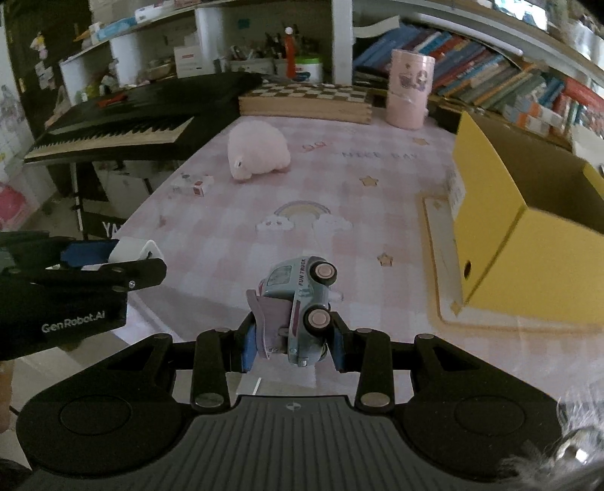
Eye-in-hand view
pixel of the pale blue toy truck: x=302, y=302
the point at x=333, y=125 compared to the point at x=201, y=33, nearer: the point at x=333, y=125
